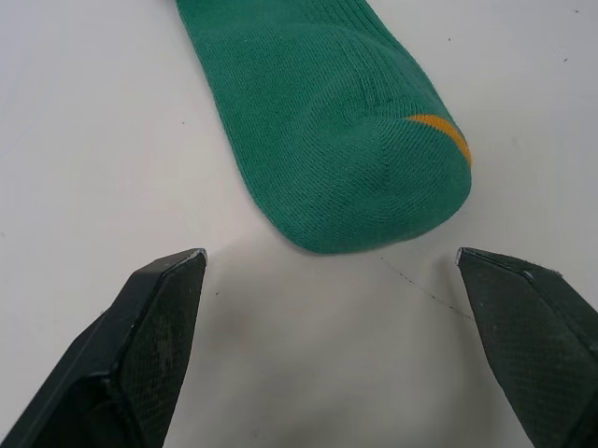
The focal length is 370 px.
(1) How far into the scene is the surface at (318, 108), counting from the camera in m?
Solution: 0.115 m
(2) What's the front-to-back distance from the surface at (132, 334) to the surface at (449, 233), relative to the camera in m?
Solution: 0.051 m
(3) what depth is the surface at (393, 78) at
Measure in m.
Solution: 0.110 m
(4) Given the surface at (446, 171) and the surface at (153, 417), return the one farther from the camera.
Solution: the surface at (446, 171)
(5) Is the surface at (263, 188) more distant from the camera than 0.3 m?
Solution: nope
(6) how far between the surface at (318, 108) and the surface at (263, 188)
Measure in m.
Solution: 0.030 m
(7) how far apart the surface at (132, 334) and the surface at (446, 171)
Measure in m.
Solution: 0.083 m
